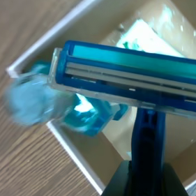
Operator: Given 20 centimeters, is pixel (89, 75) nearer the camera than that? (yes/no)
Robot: yes
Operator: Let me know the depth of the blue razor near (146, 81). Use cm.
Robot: 6.8
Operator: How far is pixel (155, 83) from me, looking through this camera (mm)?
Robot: 67
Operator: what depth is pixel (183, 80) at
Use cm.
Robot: 6.4
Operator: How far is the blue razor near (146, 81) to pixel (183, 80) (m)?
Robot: 0.011
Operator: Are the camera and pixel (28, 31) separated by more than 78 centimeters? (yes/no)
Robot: no
